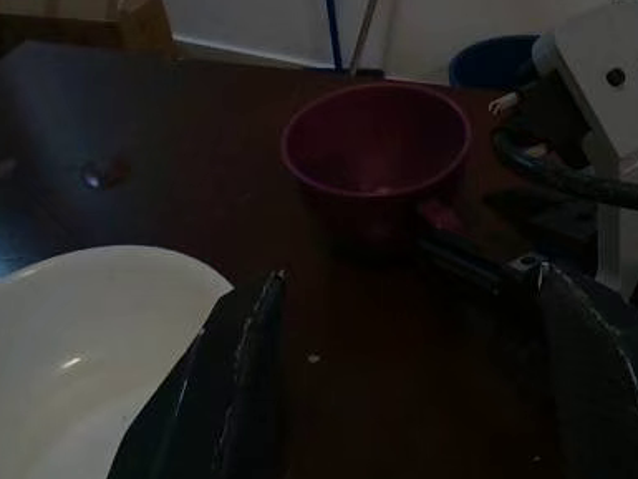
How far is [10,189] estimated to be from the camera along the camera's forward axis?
1.542 feet

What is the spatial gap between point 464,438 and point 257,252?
0.538 feet

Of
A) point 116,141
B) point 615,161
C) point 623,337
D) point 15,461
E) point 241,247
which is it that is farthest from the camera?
point 116,141

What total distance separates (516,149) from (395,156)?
0.20 metres

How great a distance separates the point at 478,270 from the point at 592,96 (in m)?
0.10

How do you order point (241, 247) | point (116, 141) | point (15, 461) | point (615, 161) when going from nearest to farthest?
point (615, 161), point (15, 461), point (241, 247), point (116, 141)

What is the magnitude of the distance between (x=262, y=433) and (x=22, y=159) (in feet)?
1.54

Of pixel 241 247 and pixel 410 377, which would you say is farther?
pixel 241 247

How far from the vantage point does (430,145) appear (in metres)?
0.39

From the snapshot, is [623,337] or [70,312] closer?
[623,337]

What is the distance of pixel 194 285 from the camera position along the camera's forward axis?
0.31 m

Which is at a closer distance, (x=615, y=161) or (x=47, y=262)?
(x=615, y=161)

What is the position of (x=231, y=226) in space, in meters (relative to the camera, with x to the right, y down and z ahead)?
(-0.053, -0.009, 0.414)

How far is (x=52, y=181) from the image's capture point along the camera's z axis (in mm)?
473

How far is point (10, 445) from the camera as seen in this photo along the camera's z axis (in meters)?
0.30

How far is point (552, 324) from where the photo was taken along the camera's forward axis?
100mm

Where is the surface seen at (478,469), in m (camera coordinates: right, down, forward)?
(0.063, 0.091, 0.270)

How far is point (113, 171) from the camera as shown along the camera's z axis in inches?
18.67

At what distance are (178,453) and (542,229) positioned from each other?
0.782 ft

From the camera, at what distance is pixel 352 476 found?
0.28 m

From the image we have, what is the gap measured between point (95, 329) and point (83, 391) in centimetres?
2.9

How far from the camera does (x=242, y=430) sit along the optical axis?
0.255 ft

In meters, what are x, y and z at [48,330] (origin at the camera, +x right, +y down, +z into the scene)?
(-0.125, 0.042, 0.320)
